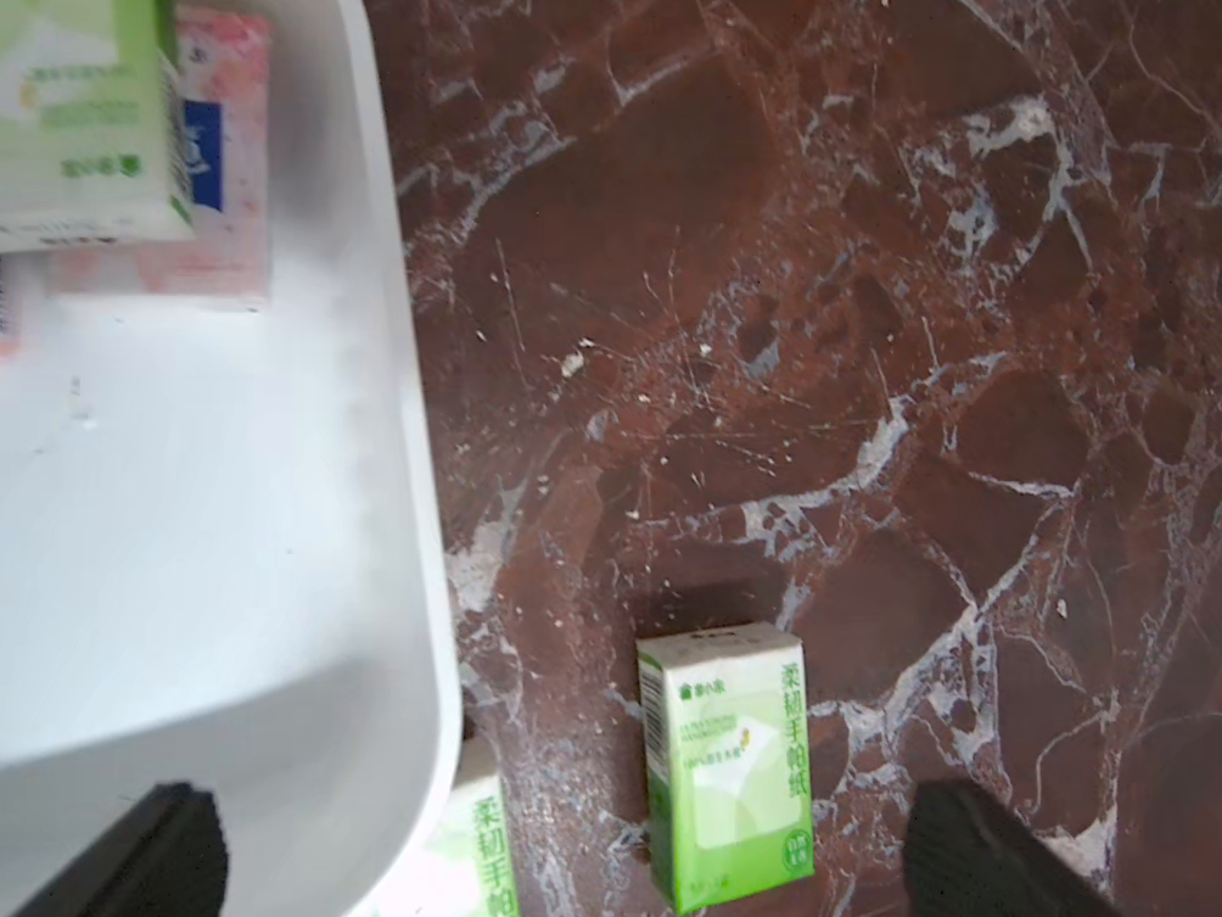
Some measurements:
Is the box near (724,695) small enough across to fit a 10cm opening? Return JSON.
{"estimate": true}

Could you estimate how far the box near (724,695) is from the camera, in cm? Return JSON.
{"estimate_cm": 26.2}

